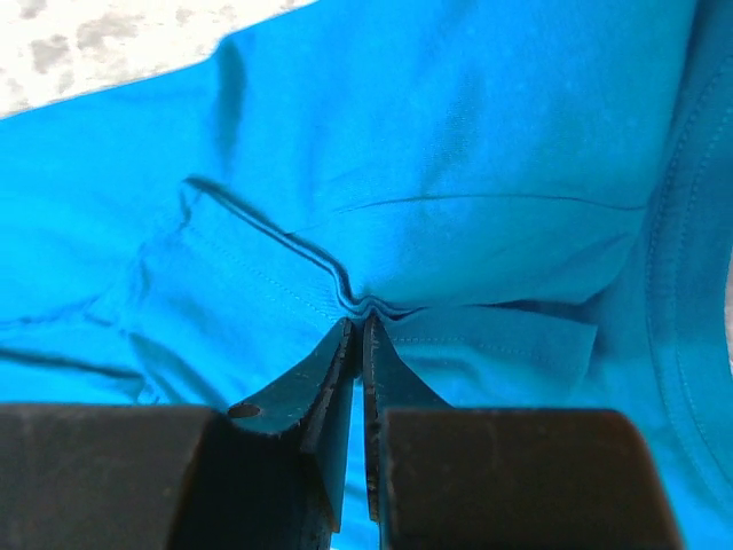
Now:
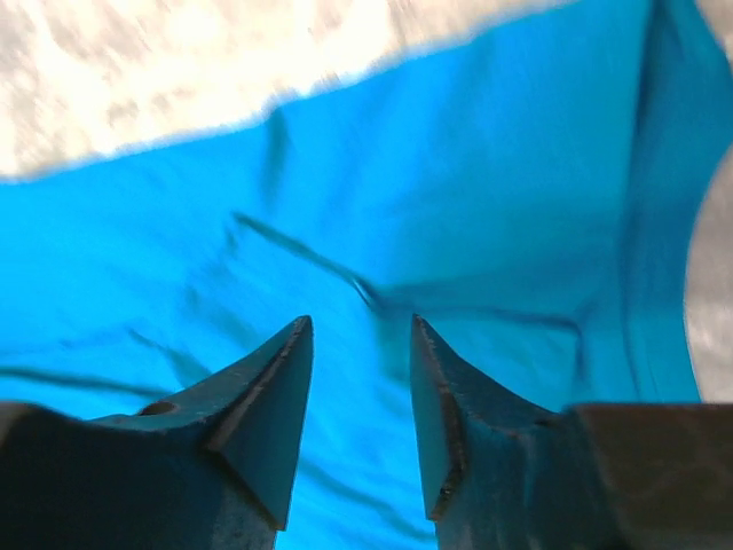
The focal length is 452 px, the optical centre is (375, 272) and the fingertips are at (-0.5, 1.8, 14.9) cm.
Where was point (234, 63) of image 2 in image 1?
out of view
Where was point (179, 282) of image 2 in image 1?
[132, 258]
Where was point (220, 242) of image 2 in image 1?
[175, 213]
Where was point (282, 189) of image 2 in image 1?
[240, 145]
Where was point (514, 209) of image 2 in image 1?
[516, 172]
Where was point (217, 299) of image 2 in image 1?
[174, 279]
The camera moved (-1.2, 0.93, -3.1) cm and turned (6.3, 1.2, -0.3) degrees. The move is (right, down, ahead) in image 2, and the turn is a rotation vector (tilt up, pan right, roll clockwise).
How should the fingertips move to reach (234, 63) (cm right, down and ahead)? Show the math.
Match in image 1: out of view, so can't triangulate
Depth by eye ≈ 18.9 cm
Right of the camera = (x - centre x) * depth / focal length = (234 - 375) * 18.9 / 452 = -5.9 cm
Down from the camera = (y - centre y) * depth / focal length = (63 - 272) * 18.9 / 452 = -8.7 cm
From the fingertips = (right, down, depth) - fingertips = (-5.9, -8.7, 18.9) - (-0.5, 1.8, 14.9) = (-5.4, -10.5, 4.0) cm
Would closing now pinch that exact spot? no
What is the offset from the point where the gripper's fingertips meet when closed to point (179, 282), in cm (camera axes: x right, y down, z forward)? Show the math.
Match in image 1: (132, 258)
Lens distortion: small
With the camera's turn undone = (132, 258) rotated by (-6.3, -1.2, 0.3) degrees = (119, 307)
Shift in x = 119 - 179 = -60 px
Pixels from centre = 119 - 375 = -256 px
Depth = (focal length * move right - pixels from centre * move ahead) / shift = (452 * (-1.2) - (-256) * (-3.1)) / (-60) = (-542.4 - 793.6) / (-60) = -1336 / (-60) = 22.3 cm
Right of the camera = (x - centre x) * depth / focal length = (179 - 375) * 22.3 / 452 = -9.7 cm
Down from the camera = (y - centre y) * depth / focal length = (282 - 272) * 22.3 / 452 = 0.5 cm
From the fingertips = (right, down, depth) - fingertips = (-9.7, 0.5, 22.3) - (-0.5, 1.8, 14.9) = (-9.2, -1.3, 7.4) cm
Would closing now pinch that exact spot? no
